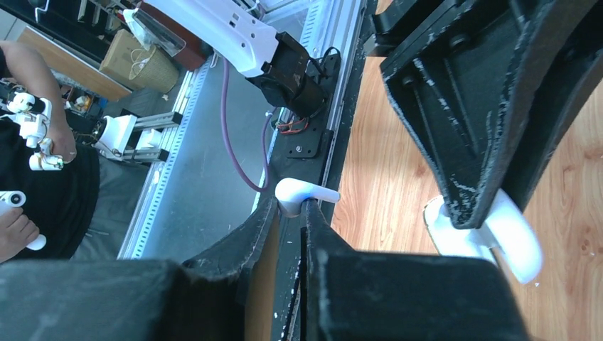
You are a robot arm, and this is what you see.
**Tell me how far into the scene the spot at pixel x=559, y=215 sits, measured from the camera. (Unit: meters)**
0.288 meters

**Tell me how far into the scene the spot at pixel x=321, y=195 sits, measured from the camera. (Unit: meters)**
0.148 meters

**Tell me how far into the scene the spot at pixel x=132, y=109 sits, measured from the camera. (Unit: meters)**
3.692 meters

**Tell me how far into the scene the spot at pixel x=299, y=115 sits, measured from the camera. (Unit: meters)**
0.522 meters

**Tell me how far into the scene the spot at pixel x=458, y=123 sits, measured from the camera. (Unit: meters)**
0.129 meters

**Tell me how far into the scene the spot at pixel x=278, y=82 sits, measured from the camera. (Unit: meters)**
0.418 meters

